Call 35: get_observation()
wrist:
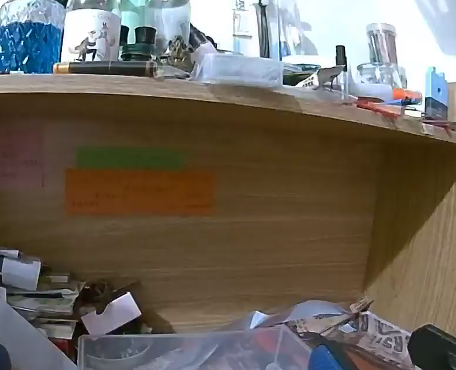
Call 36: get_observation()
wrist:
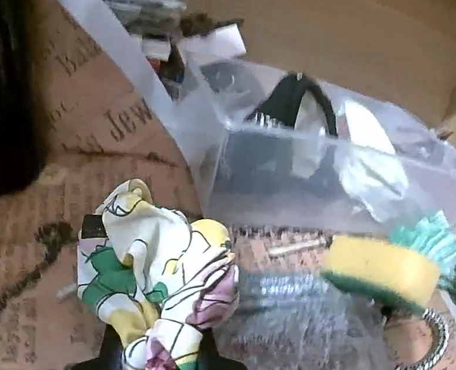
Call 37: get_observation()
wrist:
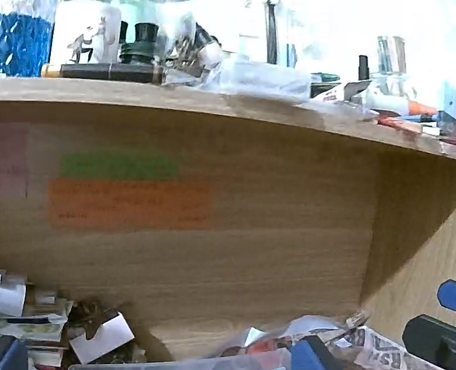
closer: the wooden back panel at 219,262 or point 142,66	point 142,66
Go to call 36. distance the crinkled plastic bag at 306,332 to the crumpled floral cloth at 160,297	7.6 cm
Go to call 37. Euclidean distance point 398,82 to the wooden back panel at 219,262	36.8 cm
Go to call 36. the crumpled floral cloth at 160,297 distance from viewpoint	10.7 cm
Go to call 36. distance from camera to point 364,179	24.2 cm
